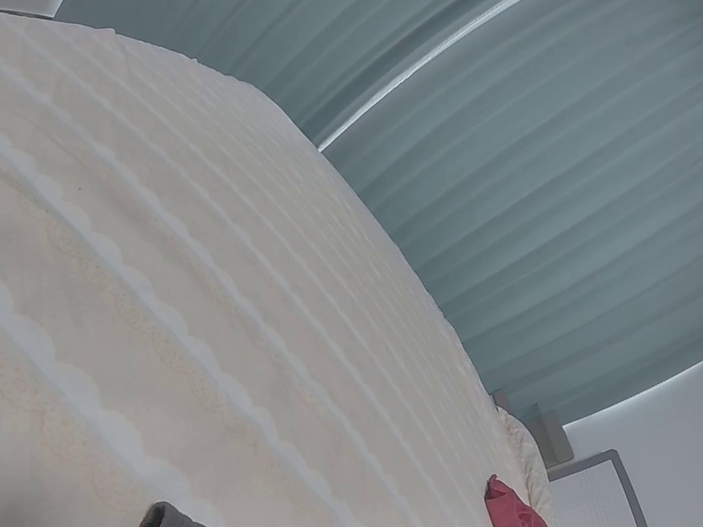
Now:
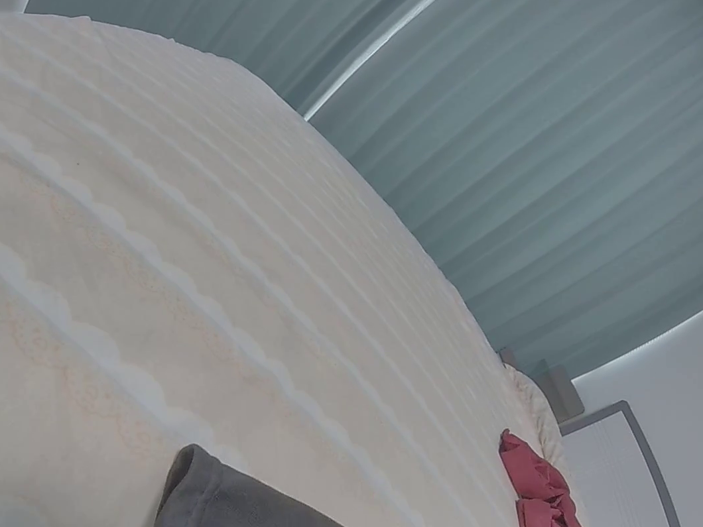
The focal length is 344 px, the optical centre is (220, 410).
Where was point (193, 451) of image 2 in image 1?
[164, 508]
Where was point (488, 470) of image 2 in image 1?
[471, 518]
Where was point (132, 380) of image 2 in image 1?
[111, 427]
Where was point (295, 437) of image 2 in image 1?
[274, 489]
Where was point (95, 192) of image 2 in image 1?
[94, 220]
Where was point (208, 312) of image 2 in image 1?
[197, 356]
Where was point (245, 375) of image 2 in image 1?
[229, 424]
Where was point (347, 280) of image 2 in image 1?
[344, 322]
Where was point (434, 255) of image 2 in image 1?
[435, 294]
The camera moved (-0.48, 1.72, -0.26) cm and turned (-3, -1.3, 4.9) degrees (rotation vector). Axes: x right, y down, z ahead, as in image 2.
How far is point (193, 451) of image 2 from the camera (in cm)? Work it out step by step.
Same point in image 1: (164, 508)
Lens distortion: small
Corrected for the turn = (164, 508) rotated by (3, 1.3, -4.9) degrees = (180, 493)
Disparity in y = 493 - 451 = 42 px
Pixels from centre = 493 - 410 = 83 px
Depth = (focal length * move down - pixels from centre * move ahead) / disparity = (344 * 1.72 - 83 * (-0.26)) / 42 = (591.68 - (-21.58)) / 42 = 613.26 / 42 = 14.6 cm
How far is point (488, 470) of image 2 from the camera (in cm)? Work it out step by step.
Same point in image 1: (471, 518)
Lens distortion: too large to triangulate
Depth ~ 44.5 cm
